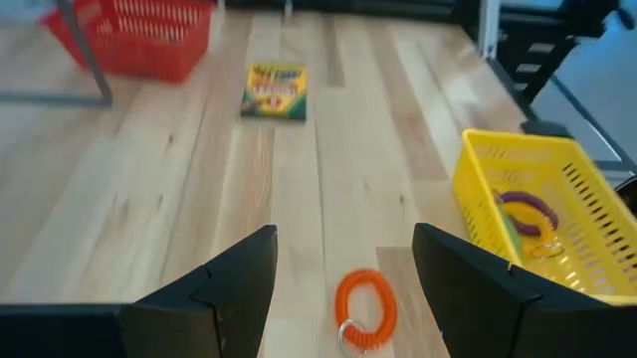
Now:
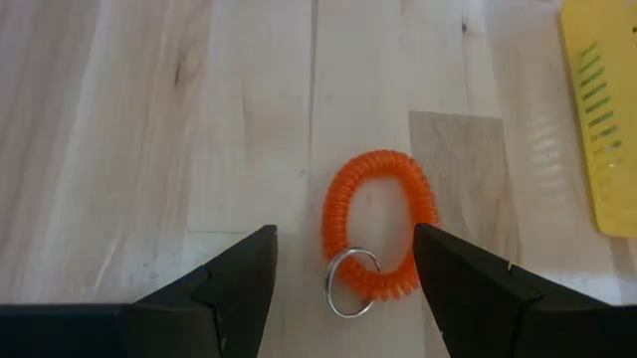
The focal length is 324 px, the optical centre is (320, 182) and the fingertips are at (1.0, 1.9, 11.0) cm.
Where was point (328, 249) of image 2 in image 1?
[338, 323]
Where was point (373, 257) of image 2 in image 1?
[363, 324]
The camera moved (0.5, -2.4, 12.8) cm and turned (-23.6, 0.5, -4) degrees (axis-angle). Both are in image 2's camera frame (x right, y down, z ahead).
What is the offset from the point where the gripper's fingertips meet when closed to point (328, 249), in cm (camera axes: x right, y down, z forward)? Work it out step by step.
Match in image 1: (338, 323)
Lens distortion: small
Without the rotation = (338, 323) rotated by (23.6, -0.5, 4) degrees = (329, 182)
Shift in y = 182 - 249 = -67 px
Pixels from centre = 182 - 182 = 0 px
Depth = (focal length · move down - pixels from centre · move ahead) / shift = (324 · (-2.4) - 0 · 12.8) / (-67) = (-777.6 - 0) / (-67) = -777.6 / (-67) = 11.6 cm
Right of the camera = (x - centre x) · depth / focal length = (328 - 320) · 11.6 / 324 = 0.3 cm
Down from the camera = (y - centre y) · depth / focal length = (249 - 182) · 11.6 / 324 = 2.4 cm
From the fingertips = (right, down, depth) - fingertips = (0.3, 2.4, 11.6) - (1.0, 1.9, 11.0) = (-0.7, 0.5, 0.6) cm
If I closed now, would that point be between the fingertips? yes
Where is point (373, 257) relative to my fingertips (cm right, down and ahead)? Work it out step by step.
Match in image 1: (363, 324)
Lens distortion: small
Without the rotation = (363, 324) rotated by (23.6, -0.5, 4) degrees = (352, 185)
Shift in y = 185 - 257 = -72 px
Pixels from centre = 185 - 182 = 3 px
Depth = (focal length · move down - pixels from centre · move ahead) / shift = (324 · (-2.4) - 3 · 12.8) / (-72) = (-777.6 - 38.4) / (-72) = -816 / (-72) = 11.3 cm
Right of the camera = (x - centre x) · depth / focal length = (373 - 320) · 11.3 / 324 = 1.8 cm
Down from the camera = (y - centre y) · depth / focal length = (257 - 182) · 11.3 / 324 = 2.6 cm
From the fingertips = (right, down, depth) - fingertips = (1.8, 2.6, 11.3) - (1.0, 1.9, 11.0) = (0.8, 0.7, 0.3) cm
If I closed now, would that point be between the fingertips? yes
